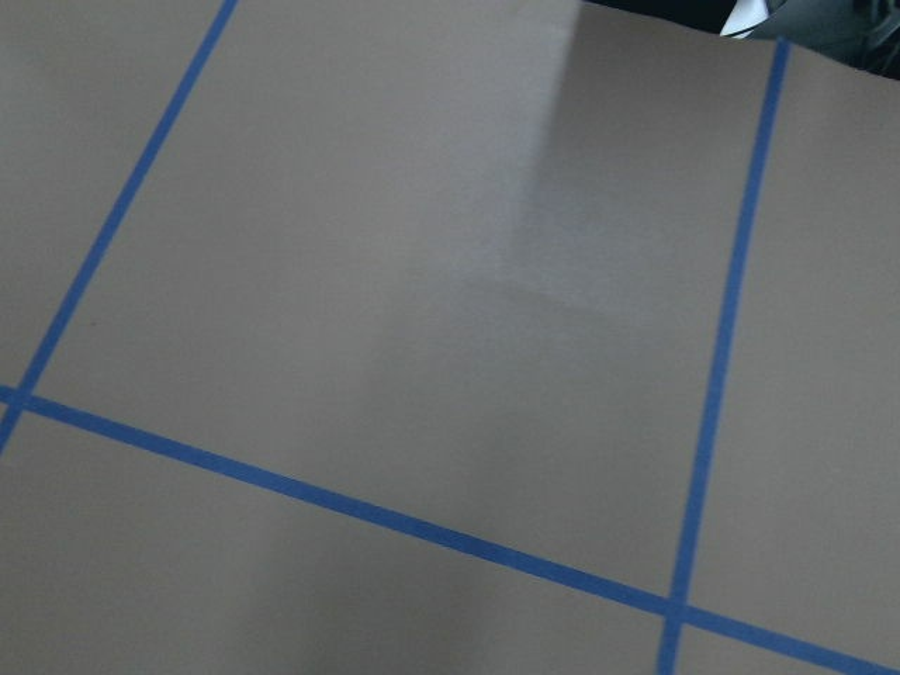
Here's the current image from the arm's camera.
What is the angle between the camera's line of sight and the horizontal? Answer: 72°
